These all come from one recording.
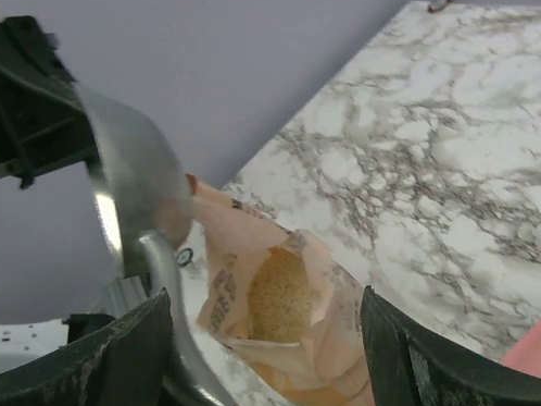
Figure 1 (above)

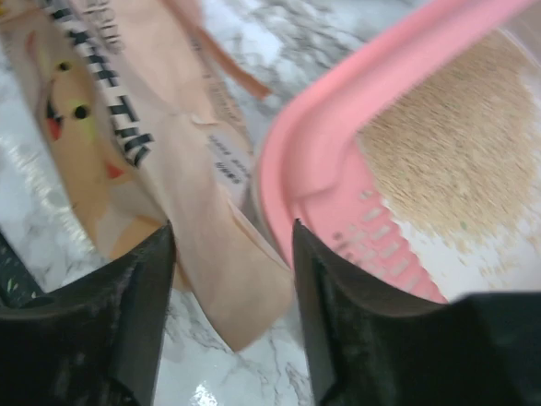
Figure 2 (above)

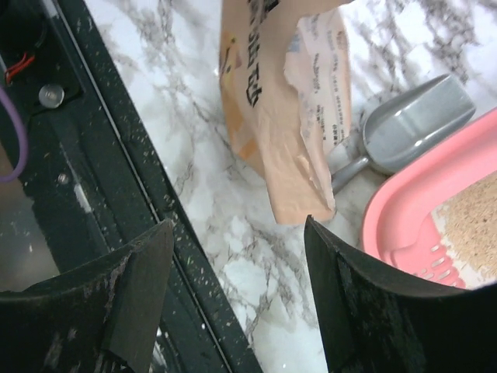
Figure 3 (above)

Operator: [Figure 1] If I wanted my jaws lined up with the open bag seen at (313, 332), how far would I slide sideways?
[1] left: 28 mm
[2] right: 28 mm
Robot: 2
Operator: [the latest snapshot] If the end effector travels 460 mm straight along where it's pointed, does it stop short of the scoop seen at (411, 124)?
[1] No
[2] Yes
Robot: 1
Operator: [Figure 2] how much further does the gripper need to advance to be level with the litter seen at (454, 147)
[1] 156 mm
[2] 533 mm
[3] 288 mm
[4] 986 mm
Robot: 1
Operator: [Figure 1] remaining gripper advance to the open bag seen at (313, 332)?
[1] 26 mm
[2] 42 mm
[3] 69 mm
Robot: 3
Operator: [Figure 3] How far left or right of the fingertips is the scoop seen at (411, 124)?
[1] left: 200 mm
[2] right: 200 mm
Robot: 2
